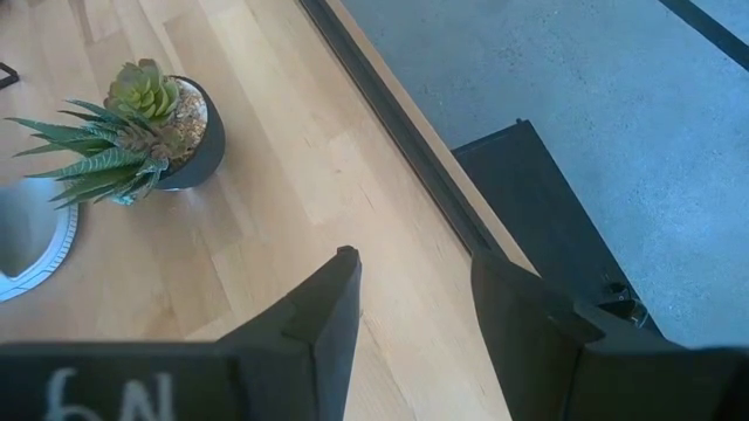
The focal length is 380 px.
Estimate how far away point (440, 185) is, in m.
0.33
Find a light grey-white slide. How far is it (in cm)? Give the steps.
Position in the image: (38, 227)
Endpoints: (39, 179), (39, 283)
Apparent size = 283 - 179 = 104 px
Actual size ≈ 10.5 cm
Distance from the camera = focal length × actual size / apparent size = 380 × 10.5 / 104 = 38.4 cm
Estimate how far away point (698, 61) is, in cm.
128.3
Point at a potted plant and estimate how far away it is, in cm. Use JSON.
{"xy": [146, 139], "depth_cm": 27.5}
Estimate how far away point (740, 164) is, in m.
1.16
